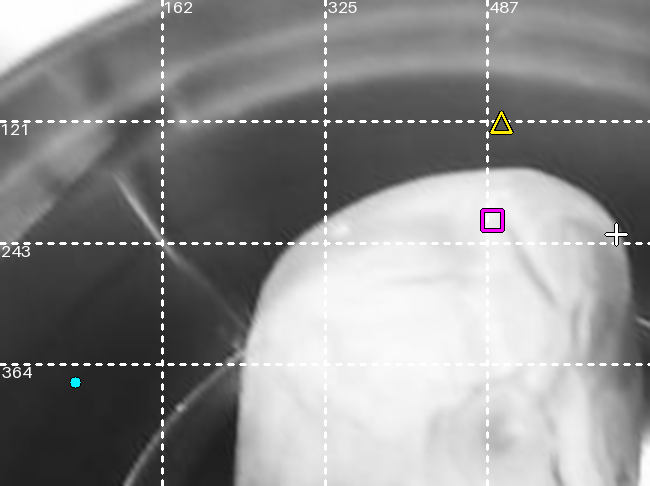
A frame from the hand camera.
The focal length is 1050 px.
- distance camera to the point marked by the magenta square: 10.3cm
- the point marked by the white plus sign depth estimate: 10.7cm
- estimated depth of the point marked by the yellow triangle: 12.1cm
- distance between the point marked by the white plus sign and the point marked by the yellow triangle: 2.1cm
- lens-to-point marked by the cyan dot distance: 13.1cm
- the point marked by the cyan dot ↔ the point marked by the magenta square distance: 5.7cm
